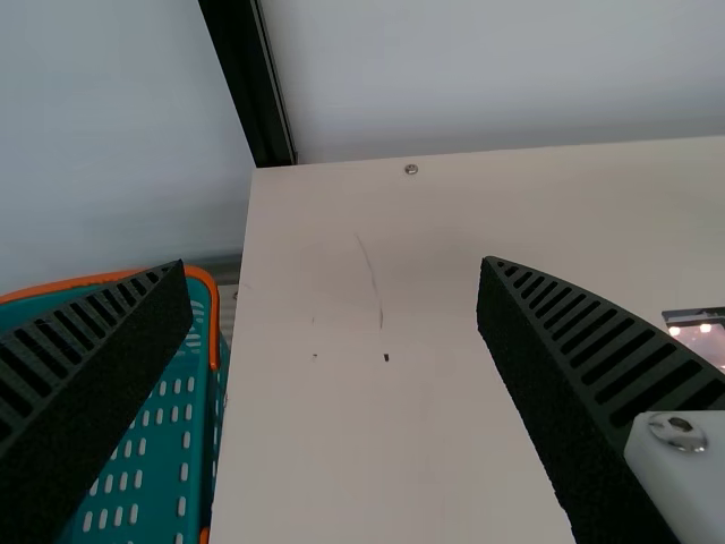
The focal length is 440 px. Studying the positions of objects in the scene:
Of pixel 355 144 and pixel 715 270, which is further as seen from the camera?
pixel 355 144

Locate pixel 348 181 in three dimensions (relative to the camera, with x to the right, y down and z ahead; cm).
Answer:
(-1.5, -8.6, 46.1)

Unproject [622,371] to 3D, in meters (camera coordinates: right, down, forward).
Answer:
(0.046, 0.019, 0.077)

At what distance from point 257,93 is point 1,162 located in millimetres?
340

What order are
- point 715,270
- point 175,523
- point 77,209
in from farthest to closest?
point 77,209, point 175,523, point 715,270

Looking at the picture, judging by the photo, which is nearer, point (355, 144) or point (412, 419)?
point (412, 419)

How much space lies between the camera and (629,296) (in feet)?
1.229

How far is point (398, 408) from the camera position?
13.19 inches

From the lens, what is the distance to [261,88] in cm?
40.1

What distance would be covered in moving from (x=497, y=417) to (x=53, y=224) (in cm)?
61.6

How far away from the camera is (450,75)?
451 millimetres

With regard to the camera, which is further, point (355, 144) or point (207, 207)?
point (207, 207)

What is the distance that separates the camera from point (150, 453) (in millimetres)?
540

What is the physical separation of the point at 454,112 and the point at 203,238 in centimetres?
39.2

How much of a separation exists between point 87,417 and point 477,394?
0.980 feet

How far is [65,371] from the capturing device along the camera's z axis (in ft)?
0.263

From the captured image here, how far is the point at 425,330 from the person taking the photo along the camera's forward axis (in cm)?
36.8

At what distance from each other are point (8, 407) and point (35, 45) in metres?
0.465

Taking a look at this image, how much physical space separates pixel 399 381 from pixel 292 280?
5.18 inches

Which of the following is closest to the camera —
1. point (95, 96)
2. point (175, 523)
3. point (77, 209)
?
point (95, 96)

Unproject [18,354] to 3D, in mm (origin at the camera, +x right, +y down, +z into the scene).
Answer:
(-63, 16, 80)

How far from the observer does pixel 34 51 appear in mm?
405

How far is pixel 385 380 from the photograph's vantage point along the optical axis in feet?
1.138
